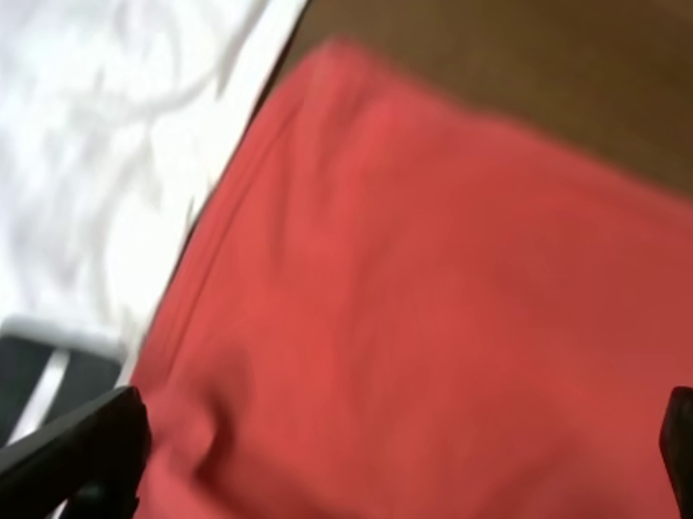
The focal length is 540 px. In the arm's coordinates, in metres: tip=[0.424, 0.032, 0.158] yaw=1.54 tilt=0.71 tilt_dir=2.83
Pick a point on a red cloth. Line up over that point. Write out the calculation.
Red cloth: at (447, 306)
Going straight down, the gripper lands at: (325, 368)
Offset right in the picture ≈ 0.061 m
Offset up in the picture ≈ 0.031 m
Picture right, in the arm's axes = (cos(yaw), sin(yaw)) = (cos(1.54), sin(1.54)) = (0.031, 1.000)
Picture up, in the arm's axes = (-sin(yaw), cos(yaw)) = (-1.000, 0.031)
Move = offset right · picture right + offset up · picture up = 0.061 · (0.031, 1.000) + 0.031 · (-1.000, 0.031) = (-0.029, 0.062) m
New position = tip + move = (0.424, 0.032) + (-0.029, 0.062) = (0.395, 0.094) m
Distance to move = √((-0.029)² + 0.062²) = 0.068 m
Lined up to begin with (within 0.02 m)? 0.068 ≥ 0.02, so no
